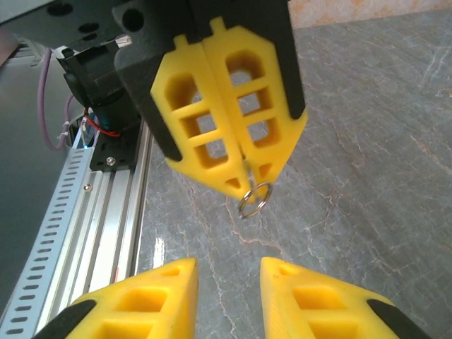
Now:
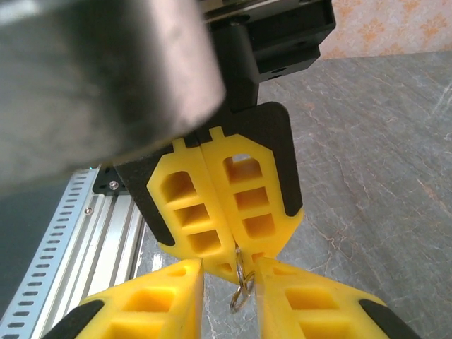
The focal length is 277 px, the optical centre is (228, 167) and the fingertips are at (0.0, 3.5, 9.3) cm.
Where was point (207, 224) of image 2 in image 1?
[213, 133]
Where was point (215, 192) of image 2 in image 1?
[220, 95]
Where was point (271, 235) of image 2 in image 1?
[276, 143]
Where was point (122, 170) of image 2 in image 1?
[125, 75]
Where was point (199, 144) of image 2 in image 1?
[201, 39]
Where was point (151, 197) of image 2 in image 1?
[155, 104]
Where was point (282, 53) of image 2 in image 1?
out of view
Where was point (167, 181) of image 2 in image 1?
[171, 86]
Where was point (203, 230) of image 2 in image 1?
[210, 140]
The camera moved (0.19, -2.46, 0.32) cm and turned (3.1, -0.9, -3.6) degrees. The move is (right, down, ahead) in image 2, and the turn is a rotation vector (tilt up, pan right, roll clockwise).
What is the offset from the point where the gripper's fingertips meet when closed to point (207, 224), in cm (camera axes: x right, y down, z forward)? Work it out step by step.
Match in image 1: (213, 133)
Lens distortion: small
Corrected for the turn = (213, 133) rotated by (-3.1, 0.9, 3.6) degrees = (219, 147)
Shift in y = 147 - 224 = -77 px
Pixels from centre = 147 - 167 = -20 px
Depth = (focal length * move down - pixels from centre * move ahead) / shift = (277 * (-2.46) - (-20) * 0.32) / (-77) = (-681.42 - (-6.4)) / (-77) = -675.02 / (-77) = 8.8 cm
Right of the camera = (x - centre x) * depth / focal length = (207 - 228) * 8.8 / 277 = -0.7 cm
Down from the camera = (y - centre y) * depth / focal length = (224 - 167) * 8.8 / 277 = 1.8 cm
From the fingertips = (right, down, depth) - fingertips = (-0.7, 1.8, 8.8) - (0.0, 3.5, 9.3) = (-0.7, -1.7, -0.5) cm
Between the fingers? maybe
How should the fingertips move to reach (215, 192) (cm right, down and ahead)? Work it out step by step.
Match in image 1: (220, 95)
Lens distortion: small
Corrected for the turn = (220, 95) rotated by (-3.1, 0.9, 3.6) degrees = (228, 111)
Shift in y = 111 - 192 = -81 px
Pixels from centre = 111 - 167 = -56 px
Depth = (focal length * move down - pixels from centre * move ahead) / shift = (277 * (-2.46) - (-56) * 0.32) / (-81) = (-681.42 - (-17.92)) / (-81) = -663.5 / (-81) = 8.2 cm
Right of the camera = (x - centre x) * depth / focal length = (215 - 228) * 8.2 / 277 = -0.4 cm
Down from the camera = (y - centre y) * depth / focal length = (192 - 167) * 8.2 / 277 = 0.7 cm
From the fingertips = (right, down, depth) - fingertips = (-0.4, 0.7, 8.2) - (0.0, 3.5, 9.3) = (-0.4, -2.8, -1.1) cm
Between the fingers? no
